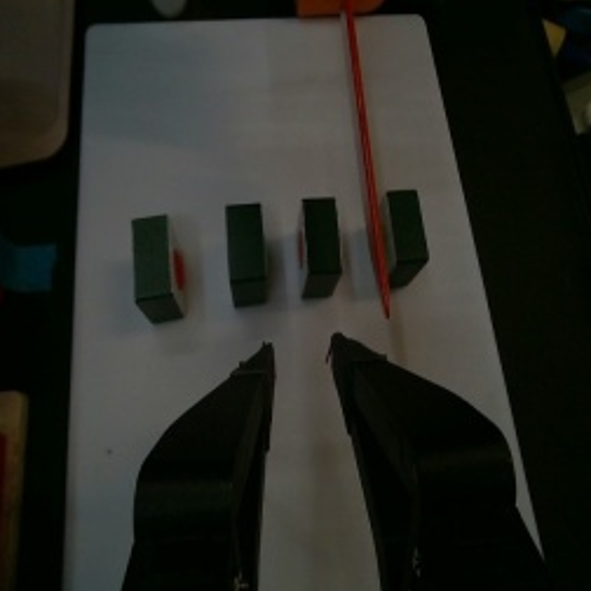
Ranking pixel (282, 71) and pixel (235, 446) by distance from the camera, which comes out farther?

pixel (282, 71)

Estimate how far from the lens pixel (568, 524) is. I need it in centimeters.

20.4cm

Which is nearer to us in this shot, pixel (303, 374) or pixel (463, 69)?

pixel (303, 374)

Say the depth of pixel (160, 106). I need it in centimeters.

24.6cm

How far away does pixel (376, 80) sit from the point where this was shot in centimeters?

26.3cm

